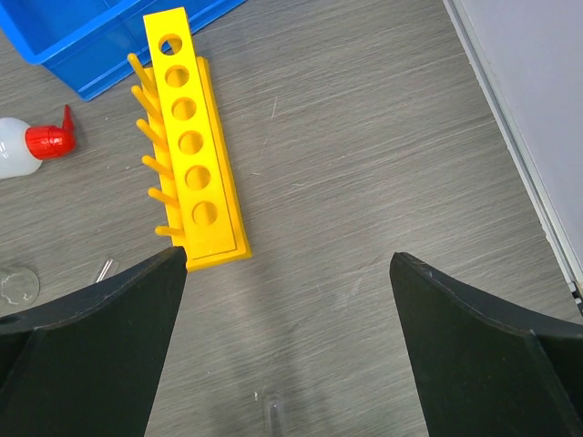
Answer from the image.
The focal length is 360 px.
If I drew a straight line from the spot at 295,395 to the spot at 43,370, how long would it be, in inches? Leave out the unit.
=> 13
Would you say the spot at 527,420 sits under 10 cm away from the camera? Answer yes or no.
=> yes
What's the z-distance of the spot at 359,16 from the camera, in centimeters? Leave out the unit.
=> 43
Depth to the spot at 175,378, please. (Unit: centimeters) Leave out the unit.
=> 36
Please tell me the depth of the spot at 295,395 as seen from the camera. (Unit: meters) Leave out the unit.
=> 0.36
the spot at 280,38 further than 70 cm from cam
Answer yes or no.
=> no
